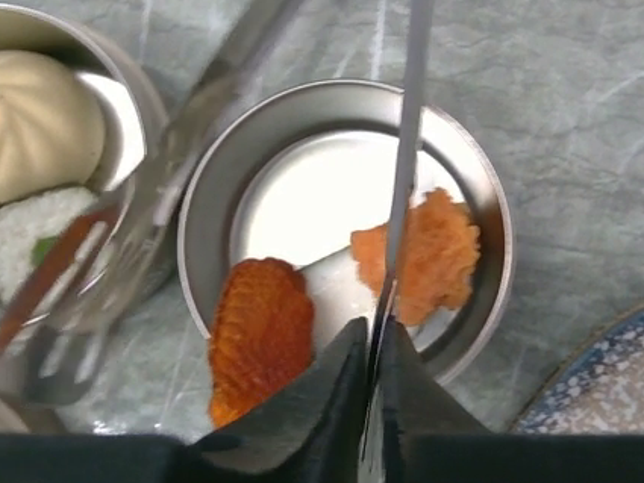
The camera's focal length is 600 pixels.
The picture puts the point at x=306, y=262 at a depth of 22.9 cm.
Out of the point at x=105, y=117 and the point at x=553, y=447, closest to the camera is the point at x=553, y=447.
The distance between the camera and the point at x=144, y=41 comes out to 26.5 cm.
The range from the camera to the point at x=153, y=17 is 26.5 cm.
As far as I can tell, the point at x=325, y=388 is 9.9 cm from the camera.
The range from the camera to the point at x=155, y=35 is 26.4 cm.
